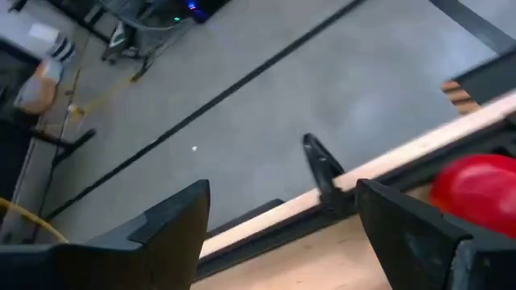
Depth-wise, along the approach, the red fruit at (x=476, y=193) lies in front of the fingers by 5.7 cm.
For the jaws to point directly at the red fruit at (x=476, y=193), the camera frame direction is down.
